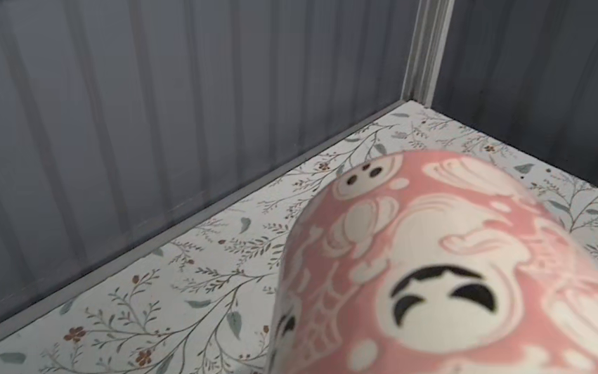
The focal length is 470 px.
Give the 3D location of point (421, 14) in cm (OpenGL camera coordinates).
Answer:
(18.6, 24.8, -76.2)

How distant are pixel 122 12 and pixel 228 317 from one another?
28.7 cm

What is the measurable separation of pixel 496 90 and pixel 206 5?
47.4cm

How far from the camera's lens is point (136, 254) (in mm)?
522

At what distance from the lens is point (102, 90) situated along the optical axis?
0.441 metres

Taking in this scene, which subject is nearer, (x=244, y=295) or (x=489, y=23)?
(x=244, y=295)

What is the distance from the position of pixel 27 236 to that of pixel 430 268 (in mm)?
470

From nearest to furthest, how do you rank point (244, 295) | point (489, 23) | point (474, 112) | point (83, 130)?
point (83, 130) < point (244, 295) < point (489, 23) < point (474, 112)

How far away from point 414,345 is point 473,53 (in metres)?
0.753

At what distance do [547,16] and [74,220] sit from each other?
637mm

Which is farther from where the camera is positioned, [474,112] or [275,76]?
[474,112]

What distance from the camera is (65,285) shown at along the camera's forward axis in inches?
20.05

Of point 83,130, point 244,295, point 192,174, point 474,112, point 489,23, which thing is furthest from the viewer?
point 474,112

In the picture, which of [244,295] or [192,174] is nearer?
[244,295]

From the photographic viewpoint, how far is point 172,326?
453mm

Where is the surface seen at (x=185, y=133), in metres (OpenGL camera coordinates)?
(-0.132, 0.057, -0.539)

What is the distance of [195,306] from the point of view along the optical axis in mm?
474

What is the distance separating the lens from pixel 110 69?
1.435 feet

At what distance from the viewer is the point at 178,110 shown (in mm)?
516

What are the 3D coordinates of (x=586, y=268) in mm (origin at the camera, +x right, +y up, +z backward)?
(52, -14, -90)

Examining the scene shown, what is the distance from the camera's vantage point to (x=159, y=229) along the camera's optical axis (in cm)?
57.6

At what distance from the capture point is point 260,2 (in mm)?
530

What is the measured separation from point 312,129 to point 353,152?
7.0 centimetres
